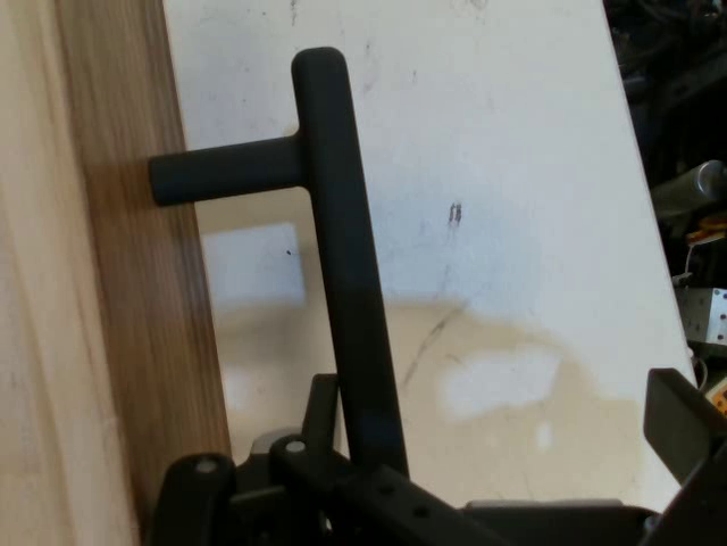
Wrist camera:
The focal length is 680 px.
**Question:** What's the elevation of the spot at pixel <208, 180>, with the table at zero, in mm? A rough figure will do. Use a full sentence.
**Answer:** Relative to the table, the height of the spot at pixel <208, 180> is 81 mm.

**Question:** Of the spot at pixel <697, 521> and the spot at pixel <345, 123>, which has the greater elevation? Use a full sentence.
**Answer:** Of the spot at pixel <697, 521> and the spot at pixel <345, 123>, the spot at pixel <697, 521> is higher.

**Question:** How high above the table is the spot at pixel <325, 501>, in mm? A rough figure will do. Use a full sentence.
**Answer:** Measured up from the table, the spot at pixel <325, 501> is at 135 mm.

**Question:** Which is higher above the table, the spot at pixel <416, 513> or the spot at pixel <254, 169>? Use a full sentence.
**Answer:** Of the spot at pixel <416, 513> and the spot at pixel <254, 169>, the spot at pixel <416, 513> is higher.

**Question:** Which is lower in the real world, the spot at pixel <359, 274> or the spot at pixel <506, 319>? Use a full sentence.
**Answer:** The one that's lower is the spot at pixel <506, 319>.

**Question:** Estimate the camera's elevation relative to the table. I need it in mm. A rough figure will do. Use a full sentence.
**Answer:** The camera is 251 mm above the table.

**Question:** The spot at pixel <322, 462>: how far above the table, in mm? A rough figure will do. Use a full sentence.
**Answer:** Measured up from the table, the spot at pixel <322, 462> is at 126 mm.

